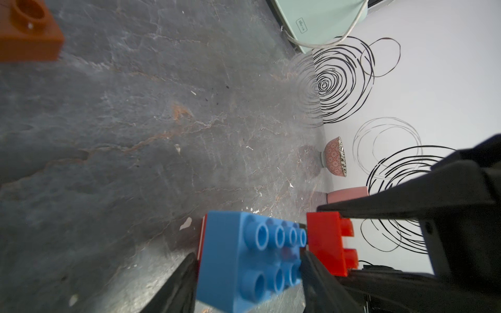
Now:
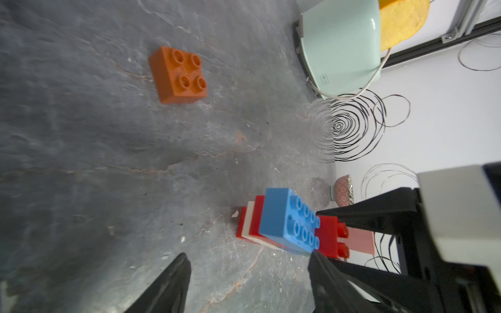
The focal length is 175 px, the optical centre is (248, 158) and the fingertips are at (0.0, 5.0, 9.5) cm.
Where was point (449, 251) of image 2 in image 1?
out of view
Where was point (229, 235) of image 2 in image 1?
[179, 256]
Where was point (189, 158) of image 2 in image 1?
[63, 162]
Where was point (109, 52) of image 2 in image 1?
out of view
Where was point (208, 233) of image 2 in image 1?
[134, 268]
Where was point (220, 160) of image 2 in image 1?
[143, 152]
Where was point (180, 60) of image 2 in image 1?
out of view
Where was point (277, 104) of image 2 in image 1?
[241, 61]
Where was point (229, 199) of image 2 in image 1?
[170, 205]
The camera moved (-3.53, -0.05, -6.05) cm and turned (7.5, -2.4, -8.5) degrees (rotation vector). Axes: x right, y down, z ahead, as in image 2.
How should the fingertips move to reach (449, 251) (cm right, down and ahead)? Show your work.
Match in image 1: out of view, so can't triangulate
Depth ≈ 11.2 cm
Right of the camera ≈ 12.9 cm
Down from the camera ≈ 5.6 cm
Offset = (right, down, depth) − fingertips = (12.9, 5.6, 11.2) − (0.0, 5.0, 9.5) = (12.9, 0.6, 1.7) cm
Would the fingertips close on that exact spot? no
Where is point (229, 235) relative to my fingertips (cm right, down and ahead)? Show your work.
Match in image 1: (179, 256)
Lens distortion: small
Corrected for the turn = (179, 256) rotated by (-7.5, 2.4, 8.5) degrees = (166, 274)
Parallax in x = 166 − 229 = -63 px
Pixels from centre = 166 − 248 = -82 px
Depth = (focal length × move right − pixels from centre × move ahead) / parallax = (175 × (-3.53) − (-82) × (-6.05)) / (-63) = (-617.75 − 496.1) / (-63) = -1113.85 / (-63) = 17.7 cm
Right of the camera ≈ -1.9 cm
Down from the camera ≈ 7.3 cm
Offset = (right, down, depth) − fingertips = (-1.9, 7.3, 17.7) − (0.0, 5.0, 9.5) = (-1.9, 2.3, 8.2) cm
Would the fingertips close on that exact spot? no
